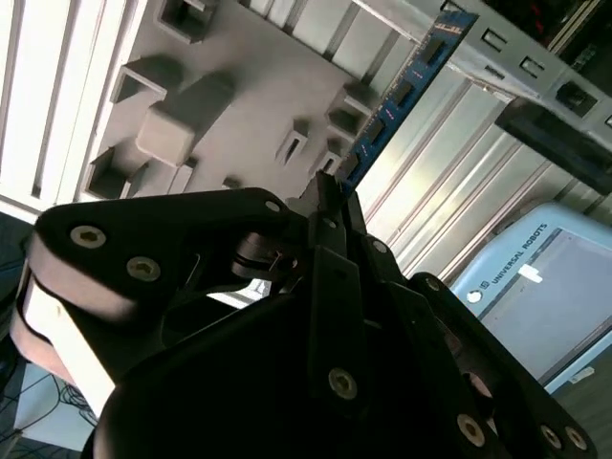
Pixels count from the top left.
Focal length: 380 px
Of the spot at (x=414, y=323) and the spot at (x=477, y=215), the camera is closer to the spot at (x=414, y=323).
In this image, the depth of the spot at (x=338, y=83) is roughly 32.7 centimetres.
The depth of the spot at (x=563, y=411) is 9.2 centimetres.
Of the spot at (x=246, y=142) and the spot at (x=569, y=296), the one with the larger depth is the spot at (x=569, y=296).
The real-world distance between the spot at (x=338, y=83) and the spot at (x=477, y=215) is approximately 20.2 centimetres.
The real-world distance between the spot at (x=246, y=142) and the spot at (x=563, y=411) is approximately 31.3 centimetres.
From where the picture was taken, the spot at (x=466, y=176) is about 37.5 centimetres away.
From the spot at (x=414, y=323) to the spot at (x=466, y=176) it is 32.2 centimetres.
